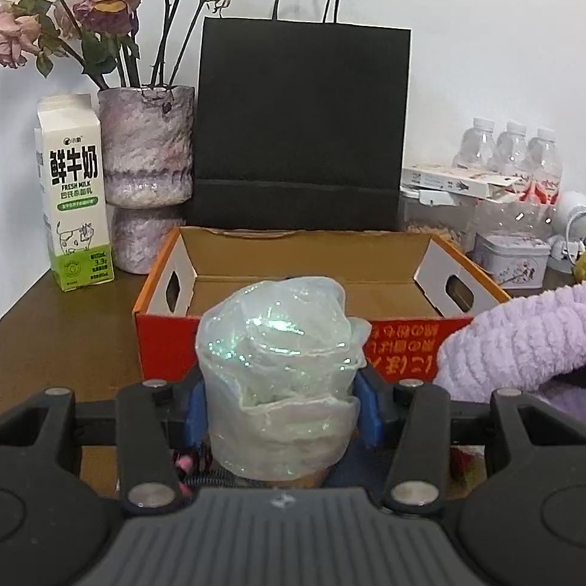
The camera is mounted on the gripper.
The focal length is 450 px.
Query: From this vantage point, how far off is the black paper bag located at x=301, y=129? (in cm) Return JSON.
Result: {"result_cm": 52.3}
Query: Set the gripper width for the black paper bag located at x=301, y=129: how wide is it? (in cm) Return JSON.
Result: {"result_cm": 25.2}
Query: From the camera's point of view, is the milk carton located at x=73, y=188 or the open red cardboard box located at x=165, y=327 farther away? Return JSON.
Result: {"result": "milk carton"}
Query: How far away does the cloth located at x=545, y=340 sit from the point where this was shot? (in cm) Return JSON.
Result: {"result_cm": 14.3}
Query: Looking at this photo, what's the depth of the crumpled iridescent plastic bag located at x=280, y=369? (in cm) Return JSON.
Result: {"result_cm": 11.1}
